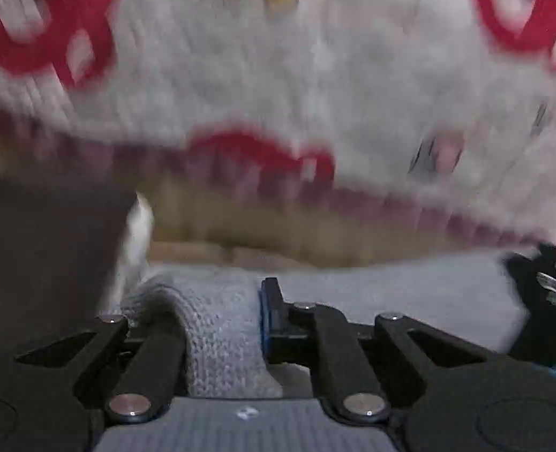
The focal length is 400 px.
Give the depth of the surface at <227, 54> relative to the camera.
38.0 centimetres.

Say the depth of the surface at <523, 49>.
42.1 centimetres.

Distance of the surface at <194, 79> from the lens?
39.0 centimetres.

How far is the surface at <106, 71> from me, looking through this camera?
36.4 centimetres.

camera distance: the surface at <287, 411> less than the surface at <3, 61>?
Yes.

